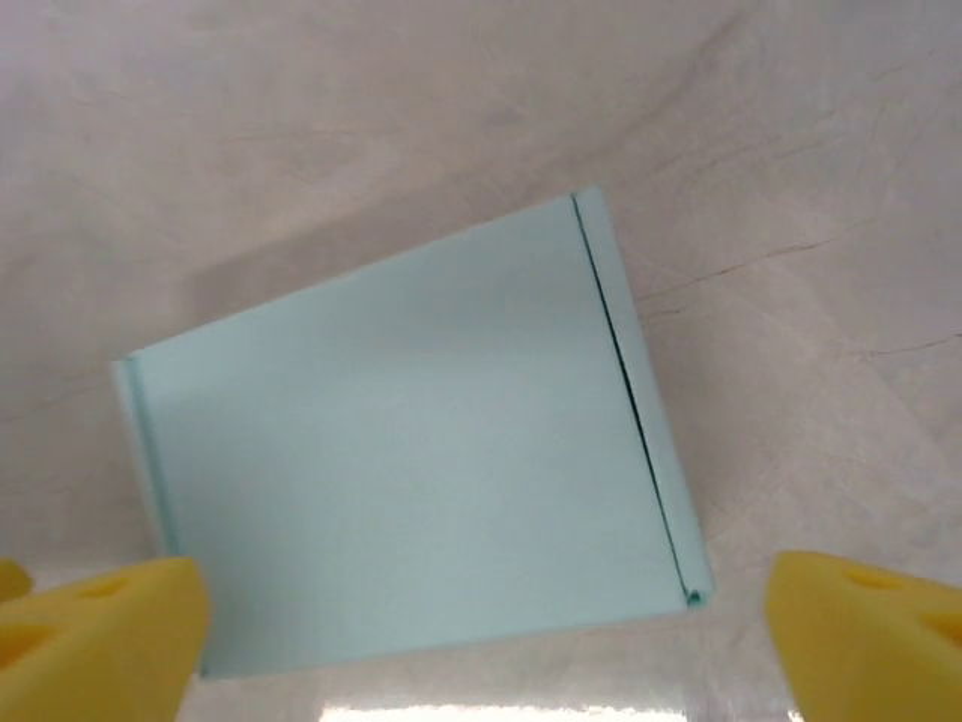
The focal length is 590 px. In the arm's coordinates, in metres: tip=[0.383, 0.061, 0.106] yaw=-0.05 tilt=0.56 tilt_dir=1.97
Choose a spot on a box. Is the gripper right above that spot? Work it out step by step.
Box: pixel (406, 452)
Going straight down, the gripper lands at: (540, 513)
Gap right in the picture: about -0.035 m
Gap up in the picture: about 0.015 m
Picture right, in the arm's axes = (cos(yaw), sin(yaw)) = (cos(-0.05), sin(-0.05)) = (0.999, -0.050)
Picture up, in the arm's axes = (-sin(yaw), cos(yaw)) = (0.050, 0.999)
Move = gap right * picture right + gap up * picture up = -0.035 * (0.999, -0.050) + 0.015 * (0.050, 0.999) = (-0.034, 0.017) m
Target = tip + move = (0.383, 0.061) + (-0.034, 0.017) = (0.349, 0.078) m
Length of the move = sqrt((-0.034)^2 + 0.017^2) = 0.038 m
Lined up (within 0.02 m)? 0.038 >= 0.02, so no
